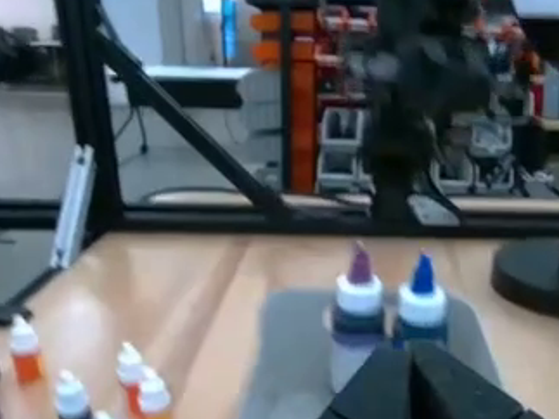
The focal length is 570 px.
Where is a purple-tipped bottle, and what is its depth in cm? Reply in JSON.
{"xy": [359, 293], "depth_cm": 33.4}
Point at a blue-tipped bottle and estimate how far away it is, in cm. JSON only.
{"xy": [424, 307], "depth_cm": 32.5}
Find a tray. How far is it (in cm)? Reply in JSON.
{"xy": [289, 393], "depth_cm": 39.0}
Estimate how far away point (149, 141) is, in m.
3.594
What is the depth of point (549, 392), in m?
0.416
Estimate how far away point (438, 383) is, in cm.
8.3
